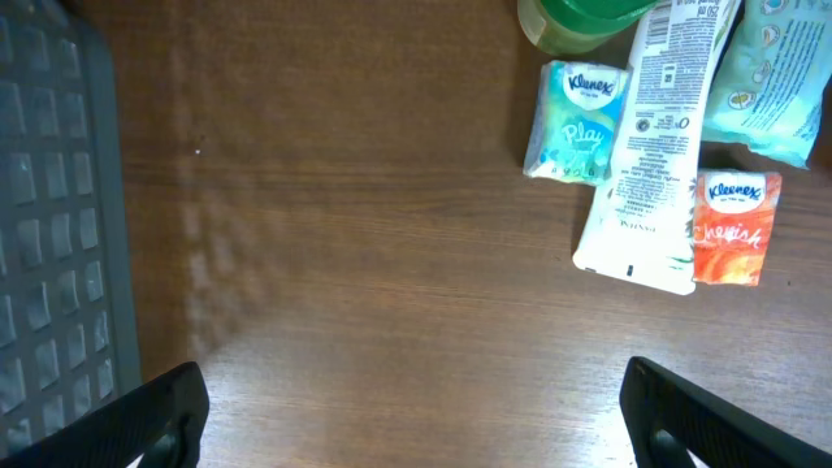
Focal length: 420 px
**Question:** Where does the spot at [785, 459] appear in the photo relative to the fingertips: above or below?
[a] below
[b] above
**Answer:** [a] below

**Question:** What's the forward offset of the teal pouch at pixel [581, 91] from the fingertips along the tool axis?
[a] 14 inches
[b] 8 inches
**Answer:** [b] 8 inches

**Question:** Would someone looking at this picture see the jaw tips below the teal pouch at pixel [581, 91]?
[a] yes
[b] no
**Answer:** [a] yes

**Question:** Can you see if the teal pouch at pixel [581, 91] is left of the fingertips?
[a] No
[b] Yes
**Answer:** [a] No

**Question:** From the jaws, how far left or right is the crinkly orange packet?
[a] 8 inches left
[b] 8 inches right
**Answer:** [b] 8 inches right

